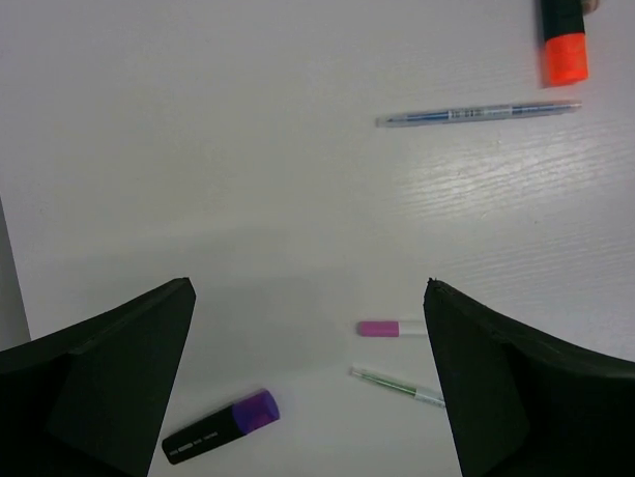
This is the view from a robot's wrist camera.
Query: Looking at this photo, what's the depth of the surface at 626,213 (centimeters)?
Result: Around 30.8 cm.
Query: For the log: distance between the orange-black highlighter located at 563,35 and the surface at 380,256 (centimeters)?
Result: My estimate is 21.2 cm.
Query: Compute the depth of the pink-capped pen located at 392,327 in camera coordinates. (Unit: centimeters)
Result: 32.5 cm from the camera.
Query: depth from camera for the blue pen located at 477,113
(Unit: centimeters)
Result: Its depth is about 31.4 cm.
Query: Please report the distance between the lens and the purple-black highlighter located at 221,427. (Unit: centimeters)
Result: The depth is 33.3 cm.
